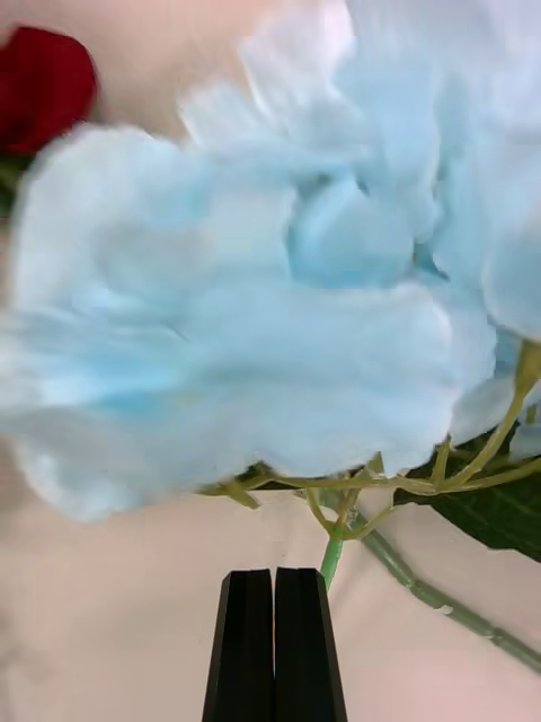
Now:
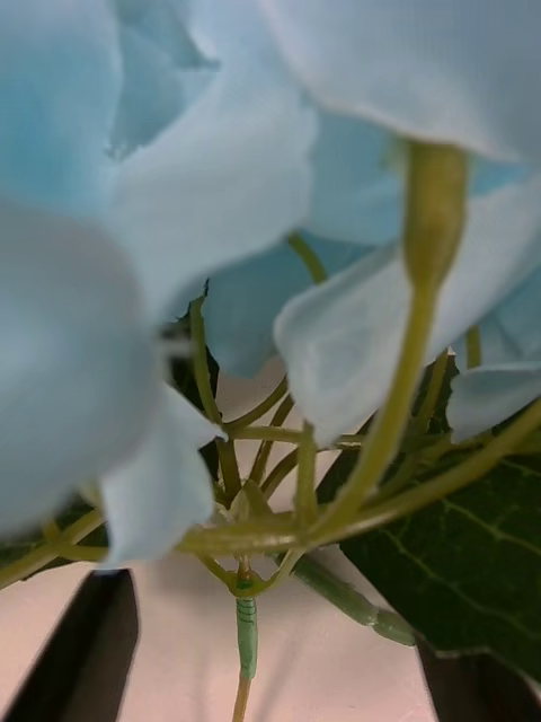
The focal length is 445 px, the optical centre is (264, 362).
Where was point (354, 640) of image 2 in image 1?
[393, 596]
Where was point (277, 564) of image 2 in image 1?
[351, 527]
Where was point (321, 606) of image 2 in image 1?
[374, 566]
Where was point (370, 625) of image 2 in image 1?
[407, 587]
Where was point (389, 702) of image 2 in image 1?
[408, 649]
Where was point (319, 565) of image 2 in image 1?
[380, 535]
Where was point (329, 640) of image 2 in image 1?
[374, 592]
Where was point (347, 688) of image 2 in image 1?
[379, 632]
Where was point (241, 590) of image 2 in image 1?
[336, 534]
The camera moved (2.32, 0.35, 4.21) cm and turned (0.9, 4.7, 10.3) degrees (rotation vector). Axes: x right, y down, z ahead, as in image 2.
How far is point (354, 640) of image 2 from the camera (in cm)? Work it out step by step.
Same point in image 1: (393, 596)
Lens distortion: small
Corrected for the turn = (393, 596) rotated by (-0.9, -4.7, -10.3) degrees = (395, 576)
Shift in y = 576 - 640 = -64 px
Pixels from centre = 576 - 362 = 214 px
Depth = (focal length × move down - pixels from centre × move ahead) / shift = (445 × 0.35 - 214 × 4.21) / (-64) = (155.75 - 900.94) / (-64) = -745.19 / (-64) = 11.6 cm
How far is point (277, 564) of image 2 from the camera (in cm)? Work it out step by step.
Same point in image 1: (351, 527)
Lens distortion: small
Corrected for the turn = (351, 527) rotated by (-0.9, -4.7, -10.3) degrees = (342, 518)
Shift in x = 342 - 277 = 65 px
Pixels from centre = 342 - 264 = 78 px
Depth = (focal length × move right - pixels from centre × move ahead) / shift = (445 × 2.32 - 78 × 4.21) / 65 = (1032.4 - 328.38) / 65 = 704.02 / 65 = 10.8 cm
